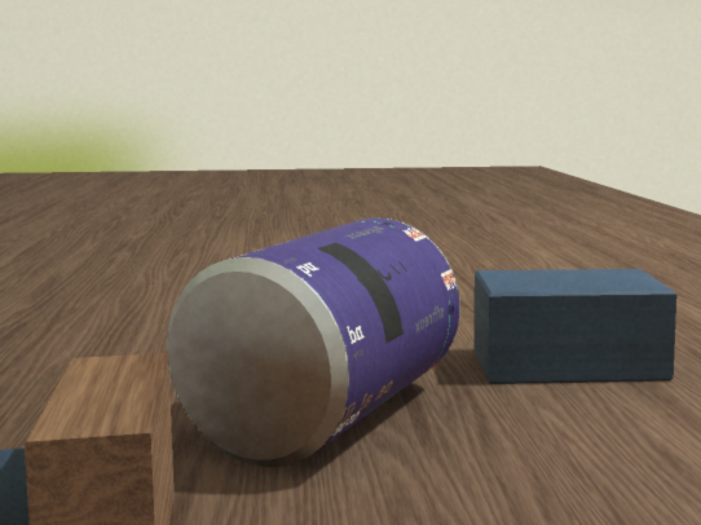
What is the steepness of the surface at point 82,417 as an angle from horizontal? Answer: 0 deg.
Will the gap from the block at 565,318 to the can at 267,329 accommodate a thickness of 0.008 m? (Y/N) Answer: Y.
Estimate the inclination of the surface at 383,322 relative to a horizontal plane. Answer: 72 deg.
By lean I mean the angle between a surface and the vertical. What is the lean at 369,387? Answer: 15 deg.
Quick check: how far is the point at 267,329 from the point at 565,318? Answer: 0.152 m.
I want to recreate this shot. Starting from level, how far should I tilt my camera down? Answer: 11 deg.
